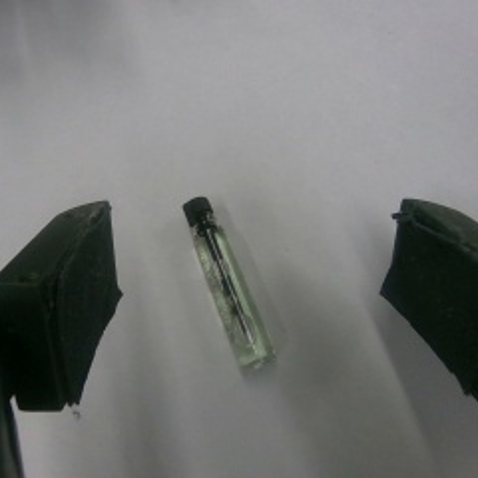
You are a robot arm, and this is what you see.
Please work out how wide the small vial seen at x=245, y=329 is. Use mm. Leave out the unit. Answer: 10
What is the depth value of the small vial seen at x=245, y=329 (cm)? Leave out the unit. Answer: 11.5
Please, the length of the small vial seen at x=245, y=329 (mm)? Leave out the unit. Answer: 51
